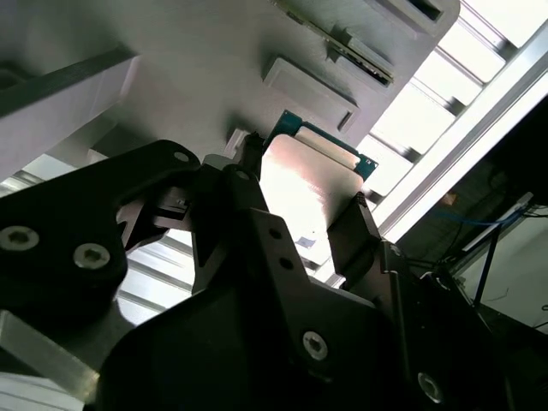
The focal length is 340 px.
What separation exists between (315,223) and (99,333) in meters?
0.106

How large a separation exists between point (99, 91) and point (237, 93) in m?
0.075

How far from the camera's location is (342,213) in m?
0.151

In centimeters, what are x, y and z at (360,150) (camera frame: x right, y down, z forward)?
(5.9, -3.6, 22.8)

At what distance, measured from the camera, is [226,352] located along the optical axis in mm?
62

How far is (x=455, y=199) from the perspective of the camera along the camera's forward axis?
3.979ft

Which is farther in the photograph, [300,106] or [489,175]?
[489,175]

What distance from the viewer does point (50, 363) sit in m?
0.057

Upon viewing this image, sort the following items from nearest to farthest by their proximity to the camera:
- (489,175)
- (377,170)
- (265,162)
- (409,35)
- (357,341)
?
(357,341) → (265,162) → (409,35) → (377,170) → (489,175)

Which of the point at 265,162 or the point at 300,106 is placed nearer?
the point at 265,162

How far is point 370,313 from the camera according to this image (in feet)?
0.285

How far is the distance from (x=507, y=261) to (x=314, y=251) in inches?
47.17

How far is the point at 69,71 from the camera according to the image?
0.142 meters

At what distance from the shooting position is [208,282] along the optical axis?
0.310ft

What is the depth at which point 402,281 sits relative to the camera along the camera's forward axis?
0.328 ft

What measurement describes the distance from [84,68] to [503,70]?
0.229m

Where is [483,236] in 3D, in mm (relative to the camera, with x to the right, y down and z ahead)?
(629, 98, 1003)

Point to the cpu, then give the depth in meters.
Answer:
(303, 175), 0.141 meters
